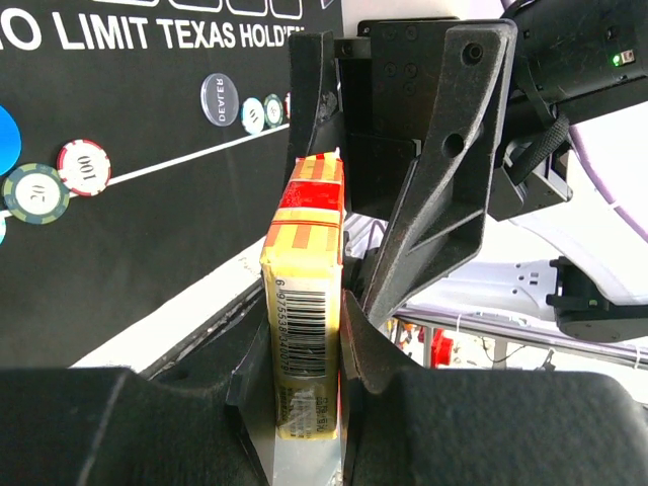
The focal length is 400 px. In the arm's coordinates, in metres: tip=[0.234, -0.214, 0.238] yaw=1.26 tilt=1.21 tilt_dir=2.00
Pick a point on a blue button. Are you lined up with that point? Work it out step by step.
Blue button: at (10, 134)
Going straight down, the gripper lands at: (1, 247)
Offset right in the picture ≈ 0.011 m
Offset up in the picture ≈ 0.070 m
Picture right, in the arm's axes = (cos(yaw), sin(yaw)) = (cos(1.26), sin(1.26)) = (0.306, 0.952)
Picture up, in the arm's axes = (-sin(yaw), cos(yaw)) = (-0.952, 0.306)
Move = offset right * picture right + offset up * picture up = 0.011 * (0.306, 0.952) + 0.070 * (-0.952, 0.306) = (-0.063, 0.032) m
New position = tip + move = (0.234, -0.214) + (-0.063, 0.032) = (0.171, -0.182) m
Distance to move = sqrt((-0.063)^2 + 0.032^2) = 0.071 m
Lined up (within 0.02 m)? 0.071 >= 0.02, so no
